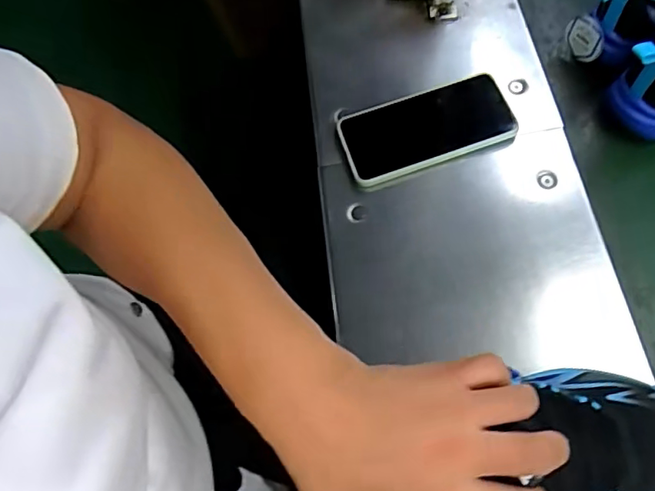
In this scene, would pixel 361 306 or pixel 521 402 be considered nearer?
pixel 521 402

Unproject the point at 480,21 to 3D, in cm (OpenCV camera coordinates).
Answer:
(16.7, -24.7, 54.4)

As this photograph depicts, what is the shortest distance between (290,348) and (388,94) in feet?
1.016

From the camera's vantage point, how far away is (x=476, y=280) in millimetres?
467

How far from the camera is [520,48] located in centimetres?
51.7

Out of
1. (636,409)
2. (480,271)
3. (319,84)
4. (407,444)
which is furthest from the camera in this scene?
(319,84)

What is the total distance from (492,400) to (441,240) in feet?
0.698

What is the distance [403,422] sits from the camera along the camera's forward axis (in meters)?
0.260

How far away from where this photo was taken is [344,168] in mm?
502

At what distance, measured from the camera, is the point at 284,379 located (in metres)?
0.274

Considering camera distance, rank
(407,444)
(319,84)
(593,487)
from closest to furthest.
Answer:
(407,444) < (593,487) < (319,84)

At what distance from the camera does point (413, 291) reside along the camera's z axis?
477 mm

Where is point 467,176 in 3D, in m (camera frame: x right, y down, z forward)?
(0.131, -0.064, 0.478)

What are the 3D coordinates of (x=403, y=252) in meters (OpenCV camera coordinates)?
(0.070, 0.006, 0.472)

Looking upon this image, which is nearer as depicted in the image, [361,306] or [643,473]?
[643,473]

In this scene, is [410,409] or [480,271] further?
[480,271]

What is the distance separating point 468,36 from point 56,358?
48.4 cm

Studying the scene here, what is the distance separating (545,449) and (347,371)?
0.107m

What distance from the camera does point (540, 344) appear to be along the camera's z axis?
45.5 cm

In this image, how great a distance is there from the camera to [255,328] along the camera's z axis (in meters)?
0.286

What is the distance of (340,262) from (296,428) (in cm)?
23.0

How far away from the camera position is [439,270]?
18.56 inches

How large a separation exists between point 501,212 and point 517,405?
233 millimetres
